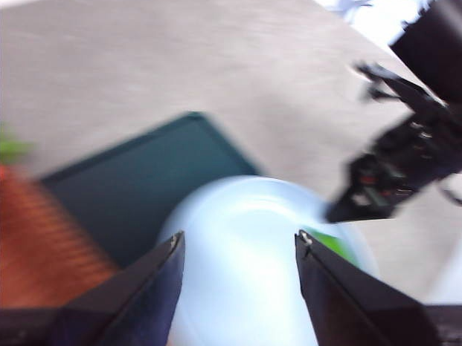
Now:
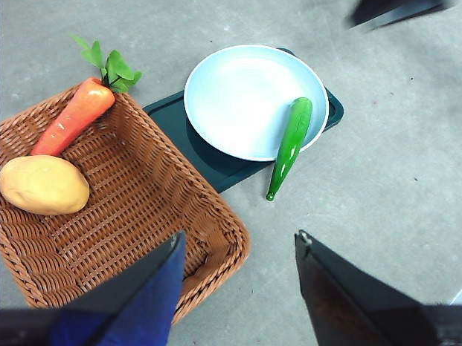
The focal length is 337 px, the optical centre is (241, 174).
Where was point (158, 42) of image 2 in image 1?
[57, 103]
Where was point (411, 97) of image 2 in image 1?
[324, 162]
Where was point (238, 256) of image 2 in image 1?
out of view
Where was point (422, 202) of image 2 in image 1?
hidden
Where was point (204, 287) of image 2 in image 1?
out of view
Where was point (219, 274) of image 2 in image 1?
out of view
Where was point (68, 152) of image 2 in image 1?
out of view
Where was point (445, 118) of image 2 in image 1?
hidden
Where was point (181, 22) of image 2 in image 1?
[86, 81]
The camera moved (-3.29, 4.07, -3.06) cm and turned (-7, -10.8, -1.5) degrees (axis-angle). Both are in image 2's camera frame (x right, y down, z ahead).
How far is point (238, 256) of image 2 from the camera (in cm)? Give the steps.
Same point in image 1: out of view, so can't triangulate
Estimated depth ≈ 33.7 cm
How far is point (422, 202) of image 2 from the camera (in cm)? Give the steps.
Same point in image 1: hidden, so can't triangulate
Estimated depth ≈ 43.9 cm
